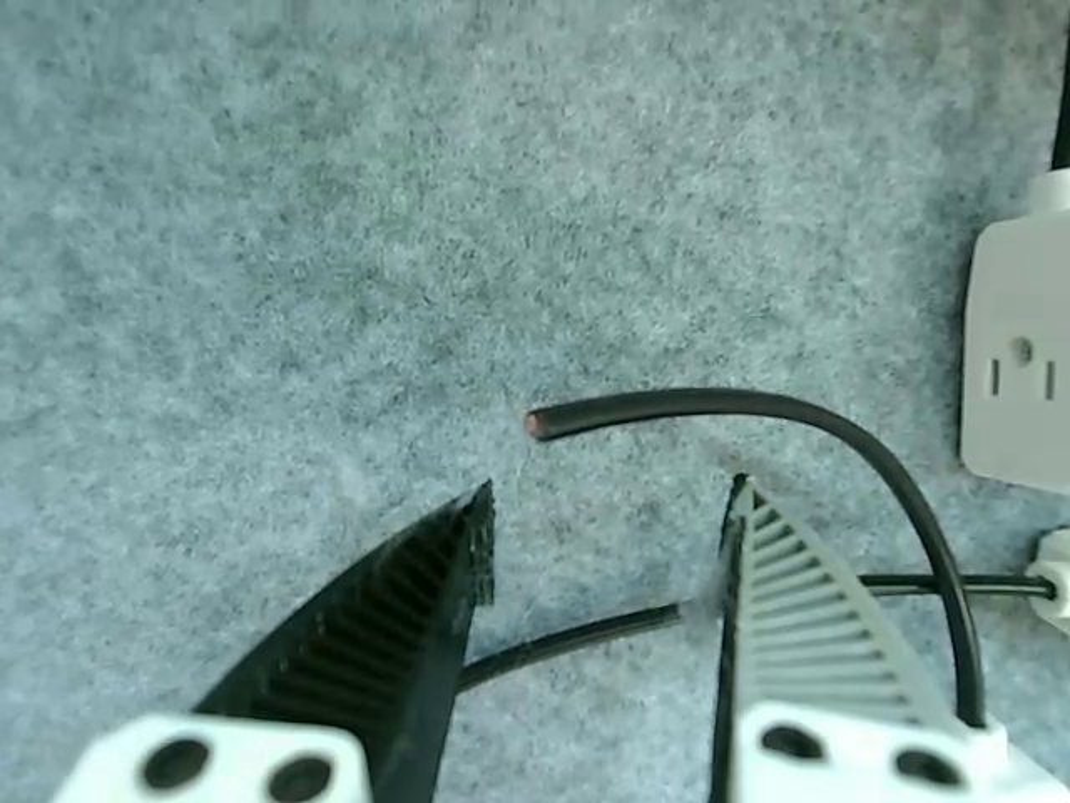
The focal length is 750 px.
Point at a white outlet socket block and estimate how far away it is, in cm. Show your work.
Location: (1015, 360)
Edges: (1015, 219), (1015, 482)
Size in the image = 482 − 219 = 263 px
Real size ≈ 4.7 cm
Distance from the camera = focal length × real size ÷ size in the image = 750 × 4.7 ÷ 263 = 13.4 cm
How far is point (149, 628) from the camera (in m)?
0.14
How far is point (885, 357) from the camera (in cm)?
14.8
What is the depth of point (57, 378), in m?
0.13
